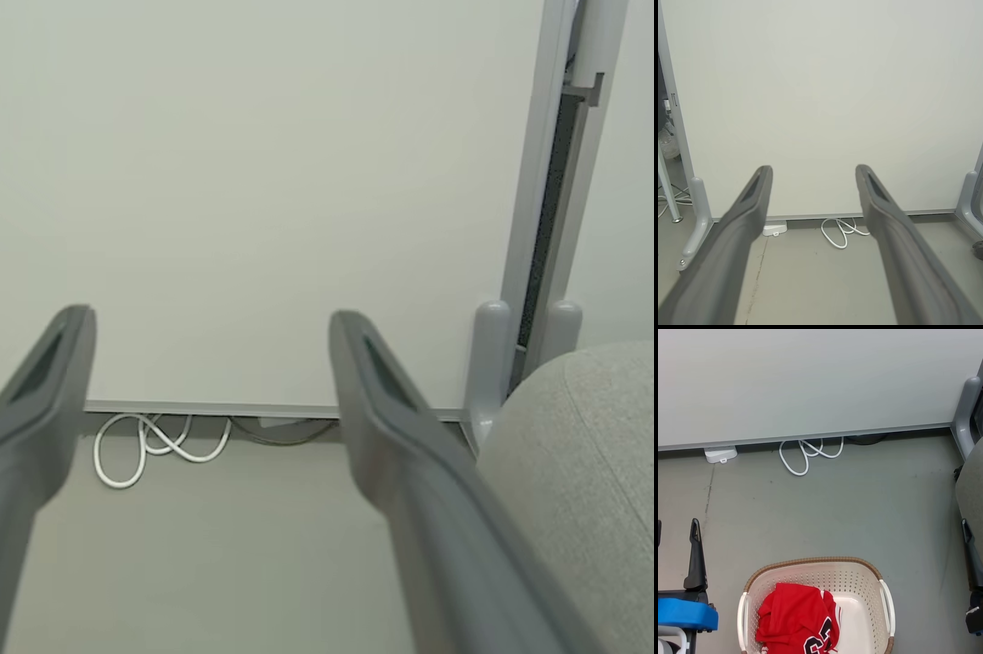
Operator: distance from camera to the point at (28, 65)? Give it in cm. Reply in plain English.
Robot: Along the camera's viewing axis, the point at (28, 65) is 59.6 cm out.
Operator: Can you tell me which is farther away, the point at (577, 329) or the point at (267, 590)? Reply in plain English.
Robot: Between the point at (267, 590) and the point at (577, 329), the one that lies farther from the camera is the point at (577, 329).
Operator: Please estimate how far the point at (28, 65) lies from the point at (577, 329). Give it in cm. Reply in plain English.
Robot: distance from the point at (28, 65) to the point at (577, 329) is roughly 71.2 cm
